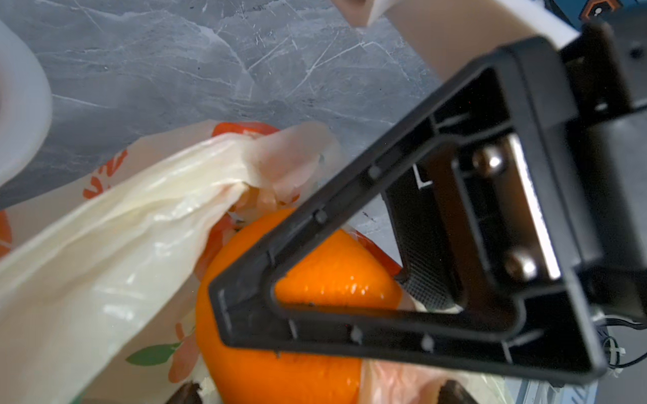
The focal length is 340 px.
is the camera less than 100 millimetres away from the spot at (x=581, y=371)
Yes.
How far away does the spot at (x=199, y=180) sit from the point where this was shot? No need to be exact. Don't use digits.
One hundred five millimetres.
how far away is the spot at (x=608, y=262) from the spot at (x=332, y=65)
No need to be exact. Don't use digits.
Three hundred twenty-three millimetres.
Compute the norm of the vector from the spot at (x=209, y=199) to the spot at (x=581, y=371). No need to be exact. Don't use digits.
One hundred one millimetres.
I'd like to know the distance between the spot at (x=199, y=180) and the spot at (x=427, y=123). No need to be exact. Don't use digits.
Sixty-eight millimetres.
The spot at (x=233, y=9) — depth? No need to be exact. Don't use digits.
Three hundred nineteen millimetres.
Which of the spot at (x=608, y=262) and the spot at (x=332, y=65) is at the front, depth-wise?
The spot at (x=608, y=262).
